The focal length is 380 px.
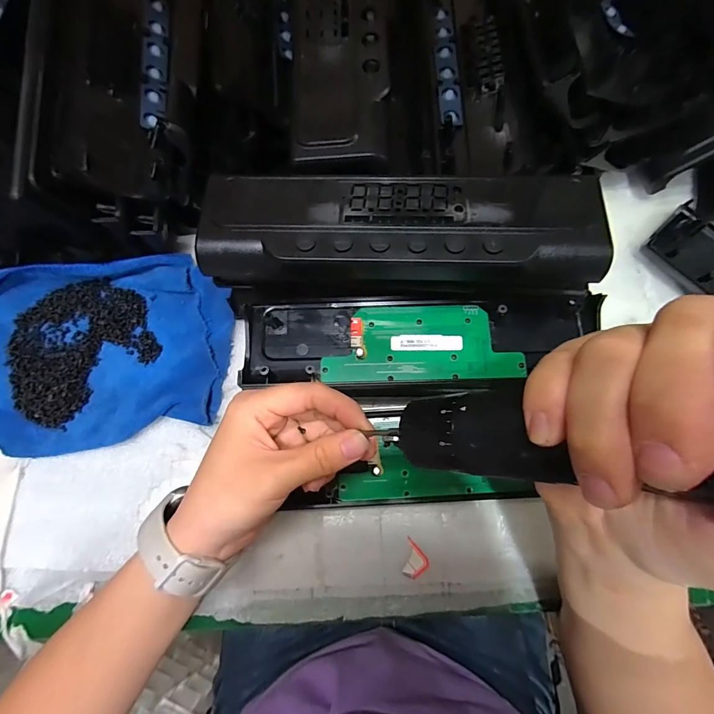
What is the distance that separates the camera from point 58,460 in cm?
29.3

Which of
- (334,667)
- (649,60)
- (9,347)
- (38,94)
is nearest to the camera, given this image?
(38,94)

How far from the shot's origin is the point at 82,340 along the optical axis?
12.31 inches

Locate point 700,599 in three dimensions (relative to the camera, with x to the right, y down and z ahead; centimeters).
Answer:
(23.7, 16.7, 26.1)

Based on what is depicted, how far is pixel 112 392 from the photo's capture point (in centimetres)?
29.9

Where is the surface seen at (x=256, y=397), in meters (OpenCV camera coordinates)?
(-0.058, 0.023, 0.221)

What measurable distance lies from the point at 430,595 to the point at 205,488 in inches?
6.83

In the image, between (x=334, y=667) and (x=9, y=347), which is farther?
(x=334, y=667)

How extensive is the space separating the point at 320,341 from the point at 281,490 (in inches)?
4.36

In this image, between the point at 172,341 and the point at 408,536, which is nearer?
the point at 408,536

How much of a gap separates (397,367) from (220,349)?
0.146 meters

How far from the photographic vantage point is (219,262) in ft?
0.750

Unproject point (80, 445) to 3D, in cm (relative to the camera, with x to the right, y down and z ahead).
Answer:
(-20.9, 6.7, 28.7)

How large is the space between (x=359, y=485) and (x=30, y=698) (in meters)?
0.225

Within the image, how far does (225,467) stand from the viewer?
205mm

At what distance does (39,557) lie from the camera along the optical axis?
0.273 m

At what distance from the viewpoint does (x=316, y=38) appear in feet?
0.844

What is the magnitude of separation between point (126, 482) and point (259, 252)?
20.4 cm

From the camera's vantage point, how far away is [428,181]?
9.31 inches

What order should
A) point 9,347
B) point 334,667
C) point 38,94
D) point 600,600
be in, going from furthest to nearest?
point 334,667 → point 9,347 → point 38,94 → point 600,600

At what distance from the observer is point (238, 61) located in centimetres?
26.1

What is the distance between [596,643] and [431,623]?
0.268 meters
